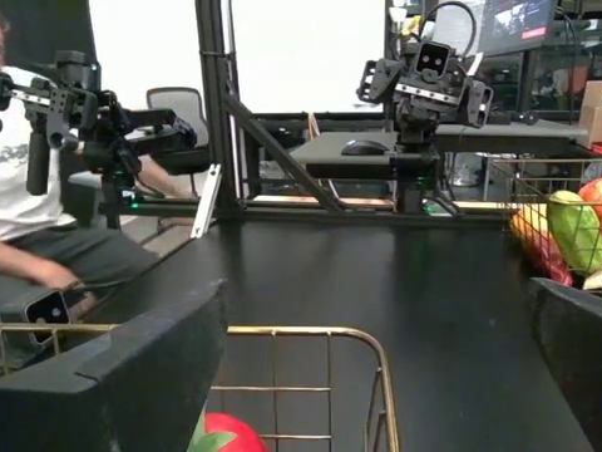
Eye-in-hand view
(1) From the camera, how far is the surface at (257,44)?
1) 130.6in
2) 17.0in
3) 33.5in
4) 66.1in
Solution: 1) 130.6in
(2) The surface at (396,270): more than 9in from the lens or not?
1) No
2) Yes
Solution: 2) Yes
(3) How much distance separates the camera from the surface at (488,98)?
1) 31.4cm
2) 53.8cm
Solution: 2) 53.8cm
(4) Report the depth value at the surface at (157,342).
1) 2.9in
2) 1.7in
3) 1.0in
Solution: 1) 2.9in
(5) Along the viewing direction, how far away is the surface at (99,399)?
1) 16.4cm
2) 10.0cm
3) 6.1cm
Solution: 3) 6.1cm
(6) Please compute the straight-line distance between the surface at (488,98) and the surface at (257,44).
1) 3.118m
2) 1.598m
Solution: 1) 3.118m
